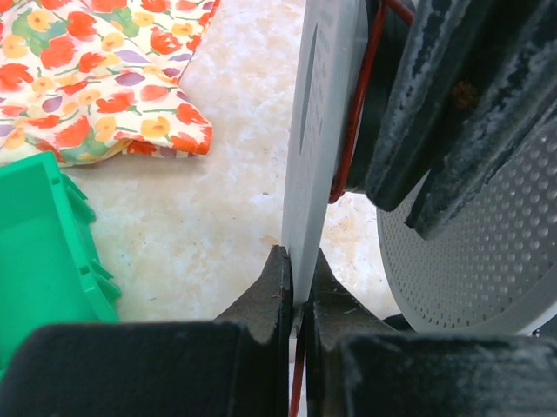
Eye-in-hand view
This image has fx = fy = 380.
1. From the camera, how far is point (393, 125)? Measure in cm.
5.9
2. I need to know: is point (157, 102) nearer the camera than point (178, 363) is? Reply YES or NO.
NO
3. What distance is point (467, 302) from the camera at? Measure in cm.
12.4
4. What depth does the camera see point (109, 100) at? Measure in cm.
40.3
5. Would you say point (519, 315) sits under 4.5 cm away from the camera? Reply YES or NO.
NO
6. depth of point (383, 147)
Measure in cm.
6.4
7. Point (178, 363) to point (519, 315), how far? Measure in cm.
10.6
